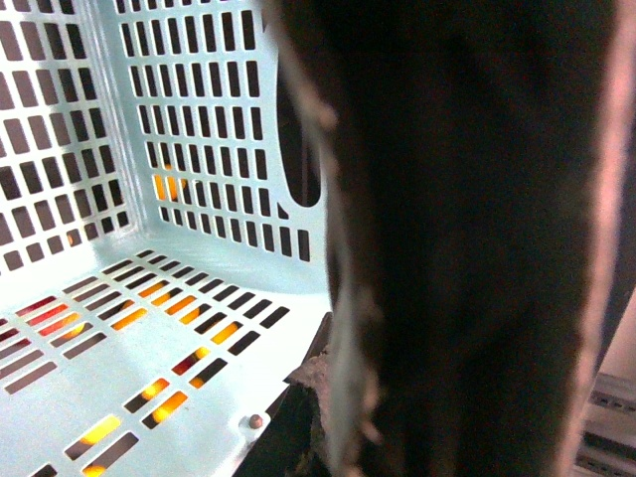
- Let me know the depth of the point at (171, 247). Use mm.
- 323 mm
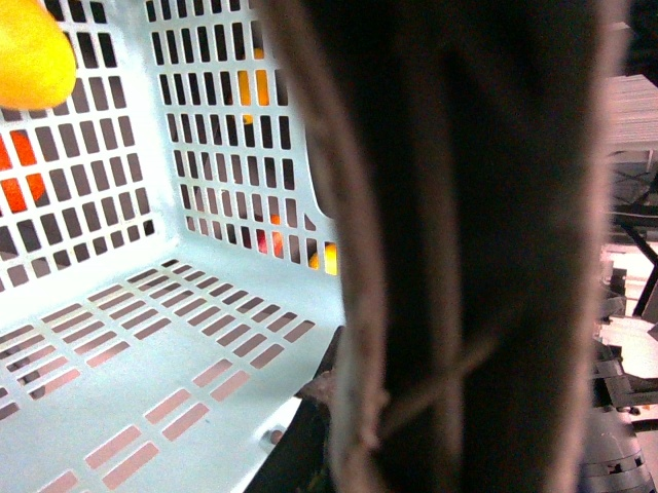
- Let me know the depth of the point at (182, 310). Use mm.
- 282 mm
